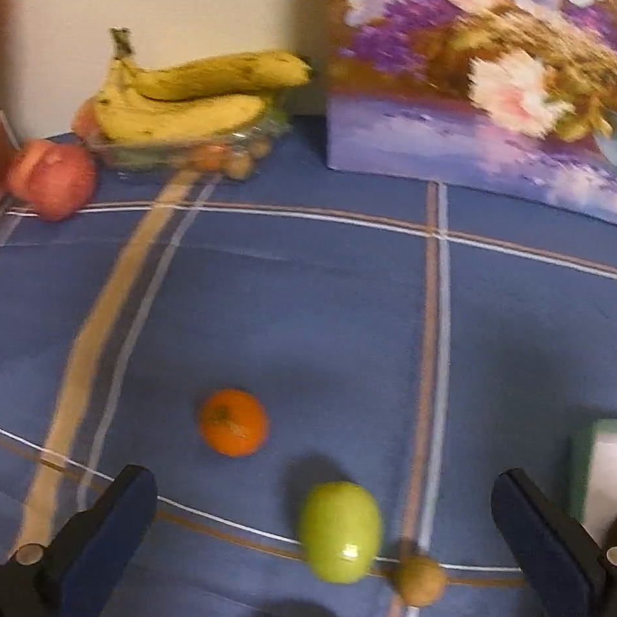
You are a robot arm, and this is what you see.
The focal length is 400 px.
Query: To swap the places of the orange at <235, 425> and the flower painting, which way in the image must the flower painting move, left or right?
Result: Left.
Query: If the orange at <235, 425> is towed to the left on screen, is it being pulled toward the flower painting?
Result: No.
Query: If this photo were printed and then turned round through a full circle, which side would the blue cloth at <425, 339> be on, right or left?
Result: Right.
